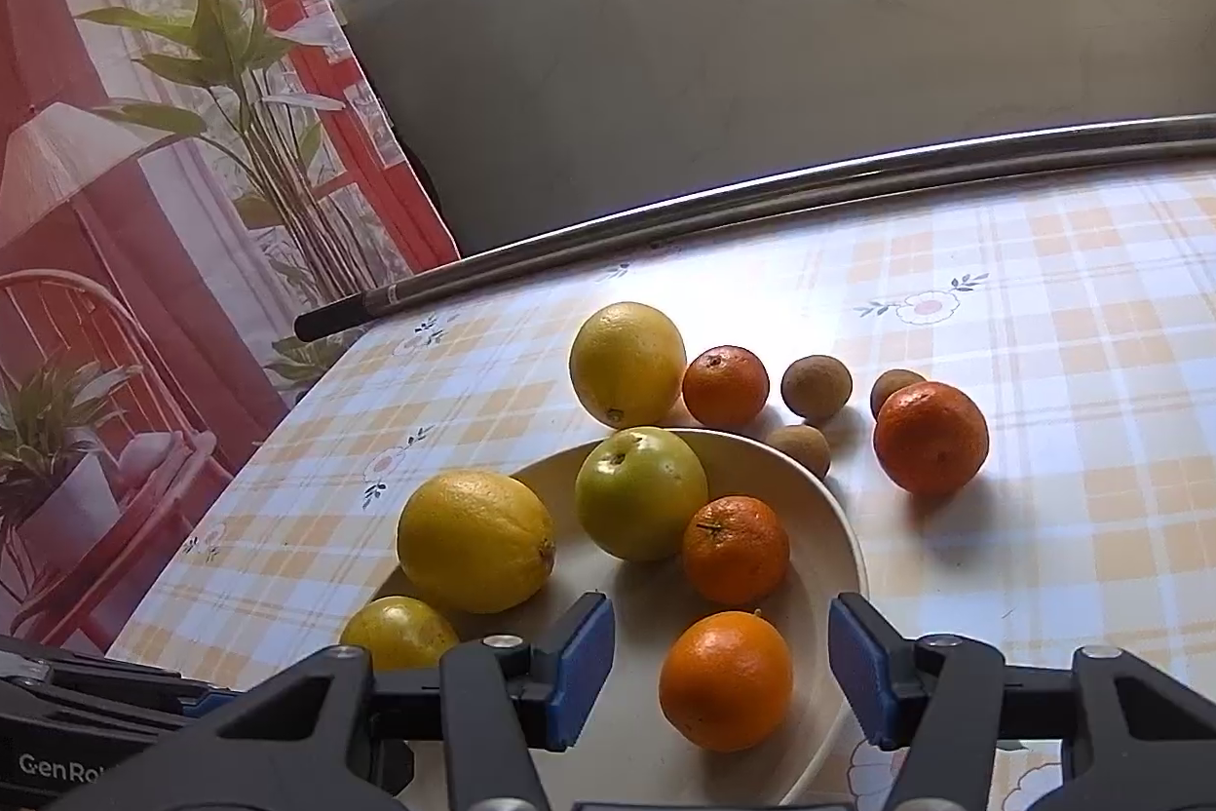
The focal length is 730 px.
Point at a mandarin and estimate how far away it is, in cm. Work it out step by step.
Location: (726, 680)
Endpoints: (658, 682), (794, 682)
Size in the image = 794 - 658 = 136 px
Real size ≈ 3.6 cm
Distance = focal length · real size / size in the image = 730 · 3.6 / 136 = 19.3 cm
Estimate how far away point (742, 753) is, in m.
0.190
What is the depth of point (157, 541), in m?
0.686
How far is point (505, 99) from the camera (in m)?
1.496
